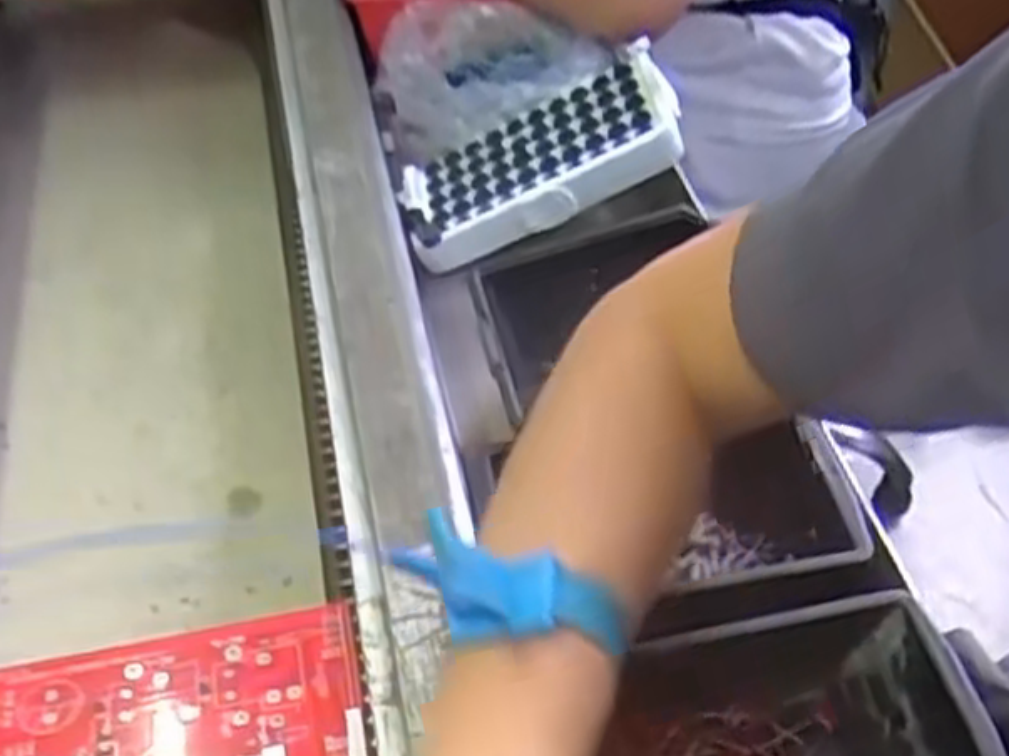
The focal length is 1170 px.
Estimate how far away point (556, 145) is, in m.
0.657
